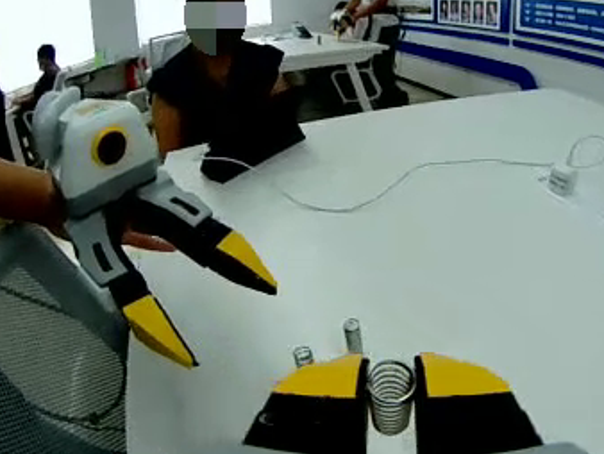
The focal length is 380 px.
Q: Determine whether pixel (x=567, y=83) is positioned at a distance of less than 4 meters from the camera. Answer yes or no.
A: yes
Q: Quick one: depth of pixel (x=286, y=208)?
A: 0.538 meters, roughly.
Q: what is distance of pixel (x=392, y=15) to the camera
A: Pixel (x=392, y=15) sits about 2.405 meters away.
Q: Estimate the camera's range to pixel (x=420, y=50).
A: 3.710 meters.
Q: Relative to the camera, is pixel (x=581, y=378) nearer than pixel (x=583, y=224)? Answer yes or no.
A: yes
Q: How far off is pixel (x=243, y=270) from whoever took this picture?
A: The depth is 0.235 meters.
